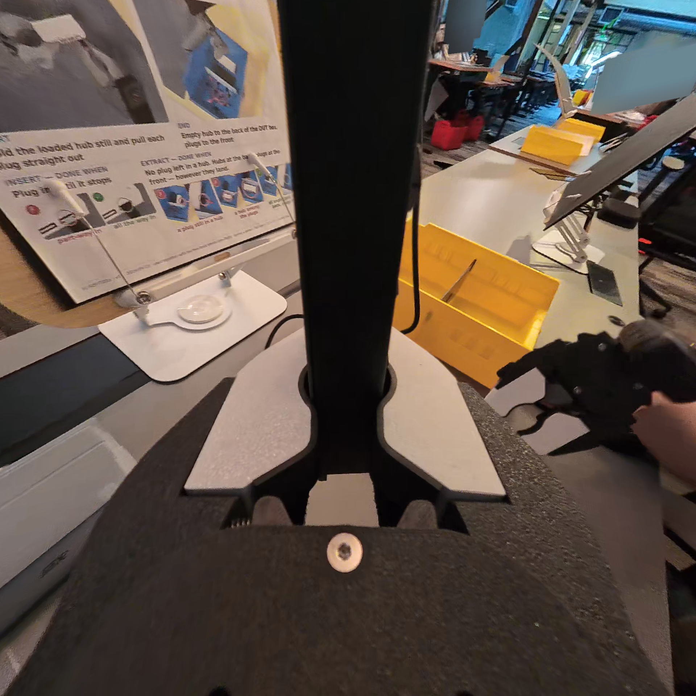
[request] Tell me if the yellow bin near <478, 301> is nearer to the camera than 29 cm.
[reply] No.
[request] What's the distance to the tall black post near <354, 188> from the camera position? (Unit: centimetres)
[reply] About 5.1 cm from the camera.
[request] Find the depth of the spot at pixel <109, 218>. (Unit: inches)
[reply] It's roughly 9.3 in from the lens.
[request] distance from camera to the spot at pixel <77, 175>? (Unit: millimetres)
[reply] The depth is 218 mm.
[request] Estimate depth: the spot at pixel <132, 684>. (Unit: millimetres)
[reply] 37 mm from the camera.
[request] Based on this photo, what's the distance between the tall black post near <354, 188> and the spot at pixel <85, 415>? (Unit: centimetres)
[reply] My estimate is 40.6 cm.
